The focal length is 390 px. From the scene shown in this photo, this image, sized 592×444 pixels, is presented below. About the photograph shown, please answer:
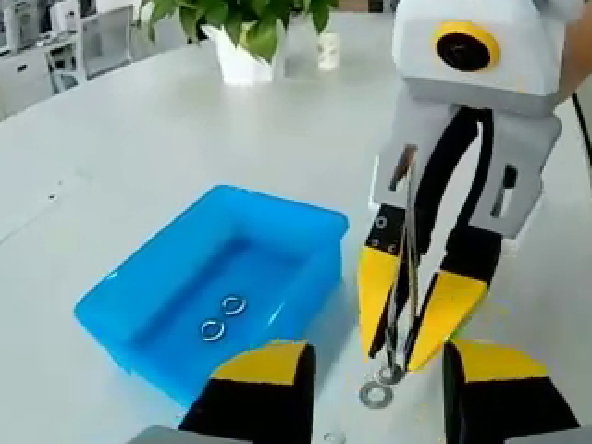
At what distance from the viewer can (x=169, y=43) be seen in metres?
2.671

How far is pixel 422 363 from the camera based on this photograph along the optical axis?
150 mm

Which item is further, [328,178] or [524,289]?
[328,178]

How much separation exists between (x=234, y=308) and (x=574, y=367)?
9.34 inches

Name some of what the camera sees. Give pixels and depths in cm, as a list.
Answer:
- tweezers [407,258]: 16.8 cm
- smaller washer [332,439]: 19.4 cm

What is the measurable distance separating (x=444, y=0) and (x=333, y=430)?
0.715 feet

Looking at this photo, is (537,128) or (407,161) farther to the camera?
(407,161)

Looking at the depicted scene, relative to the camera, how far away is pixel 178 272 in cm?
29.4

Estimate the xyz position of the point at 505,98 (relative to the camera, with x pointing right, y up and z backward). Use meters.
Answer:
(0.090, 0.053, -0.146)

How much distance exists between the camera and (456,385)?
86mm

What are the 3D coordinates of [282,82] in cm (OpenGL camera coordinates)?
(-3.3, 27.0, -73.1)

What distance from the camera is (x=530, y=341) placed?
219 millimetres

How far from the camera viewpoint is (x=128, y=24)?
2214 millimetres

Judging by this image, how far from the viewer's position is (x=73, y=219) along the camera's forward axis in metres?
0.396

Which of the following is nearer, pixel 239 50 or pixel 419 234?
pixel 419 234

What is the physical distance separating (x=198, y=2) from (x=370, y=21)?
1019 mm

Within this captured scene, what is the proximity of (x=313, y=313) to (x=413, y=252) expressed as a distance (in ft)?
0.377

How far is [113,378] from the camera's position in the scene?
0.235m
